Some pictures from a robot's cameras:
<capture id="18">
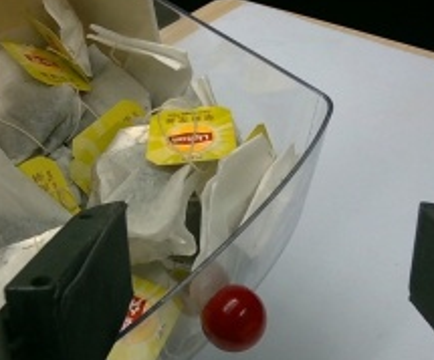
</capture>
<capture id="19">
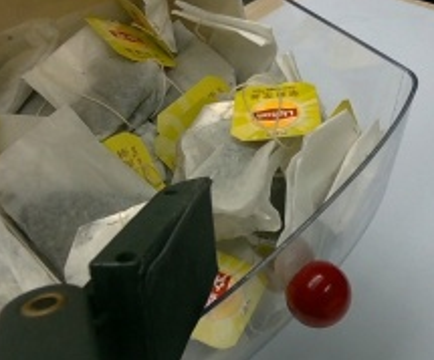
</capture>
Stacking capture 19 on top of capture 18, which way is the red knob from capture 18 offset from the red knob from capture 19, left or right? left
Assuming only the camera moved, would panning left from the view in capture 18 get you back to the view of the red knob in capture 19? yes
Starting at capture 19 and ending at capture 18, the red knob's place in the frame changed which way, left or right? left
